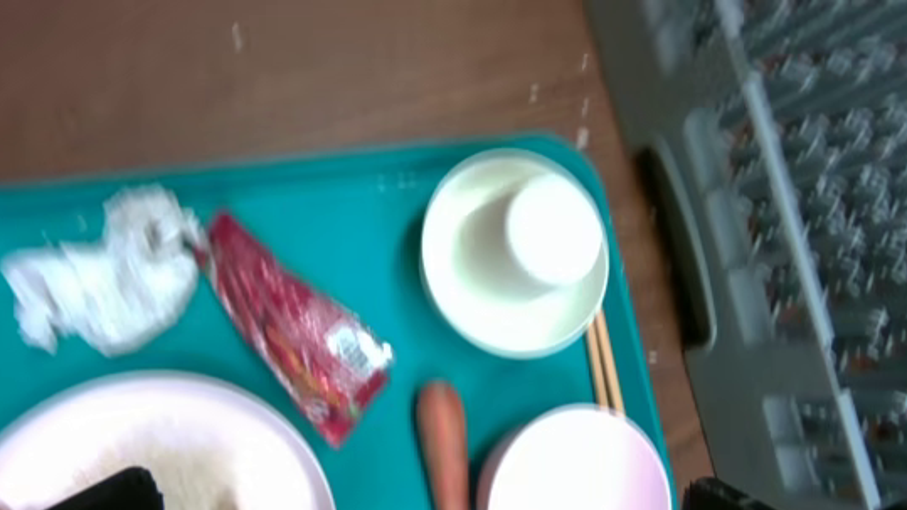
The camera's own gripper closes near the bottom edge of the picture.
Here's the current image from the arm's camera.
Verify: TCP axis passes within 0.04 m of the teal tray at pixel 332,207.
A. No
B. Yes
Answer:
A
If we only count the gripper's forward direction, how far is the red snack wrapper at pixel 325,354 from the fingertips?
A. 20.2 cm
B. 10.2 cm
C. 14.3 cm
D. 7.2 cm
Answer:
A
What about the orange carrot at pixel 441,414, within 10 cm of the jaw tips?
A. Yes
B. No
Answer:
B
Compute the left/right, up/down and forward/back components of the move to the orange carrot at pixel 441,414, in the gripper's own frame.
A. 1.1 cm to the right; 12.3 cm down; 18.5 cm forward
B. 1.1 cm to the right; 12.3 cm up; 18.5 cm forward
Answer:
A
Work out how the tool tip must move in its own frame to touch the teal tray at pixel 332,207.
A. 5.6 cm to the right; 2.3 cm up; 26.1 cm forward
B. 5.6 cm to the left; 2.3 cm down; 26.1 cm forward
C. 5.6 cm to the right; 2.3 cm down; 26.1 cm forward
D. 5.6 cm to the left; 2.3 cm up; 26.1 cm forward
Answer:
B
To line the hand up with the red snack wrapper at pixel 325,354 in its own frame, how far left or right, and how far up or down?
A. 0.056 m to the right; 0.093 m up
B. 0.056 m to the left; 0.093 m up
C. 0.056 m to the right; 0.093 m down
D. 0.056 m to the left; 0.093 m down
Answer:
D
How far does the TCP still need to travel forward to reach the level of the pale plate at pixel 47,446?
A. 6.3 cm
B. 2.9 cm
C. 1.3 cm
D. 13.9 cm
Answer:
D
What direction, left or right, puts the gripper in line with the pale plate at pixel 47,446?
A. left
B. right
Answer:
A
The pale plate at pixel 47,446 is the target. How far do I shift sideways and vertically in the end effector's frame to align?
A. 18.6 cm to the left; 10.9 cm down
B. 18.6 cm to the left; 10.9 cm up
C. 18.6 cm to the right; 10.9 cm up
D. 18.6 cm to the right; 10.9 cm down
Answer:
A
